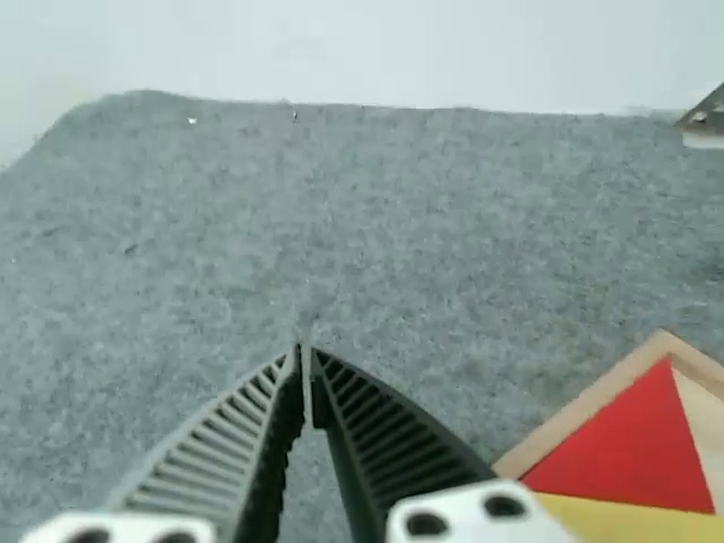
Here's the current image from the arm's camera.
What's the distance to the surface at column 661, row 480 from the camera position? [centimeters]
It's 18.9cm away.
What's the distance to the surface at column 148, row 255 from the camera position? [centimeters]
It's 33.3cm away.
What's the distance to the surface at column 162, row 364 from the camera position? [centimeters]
It's 26.6cm away.
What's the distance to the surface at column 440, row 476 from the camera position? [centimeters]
It's 8.2cm away.
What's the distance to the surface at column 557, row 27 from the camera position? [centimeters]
It's 39.8cm away.
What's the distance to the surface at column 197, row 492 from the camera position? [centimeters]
It's 7.9cm away.
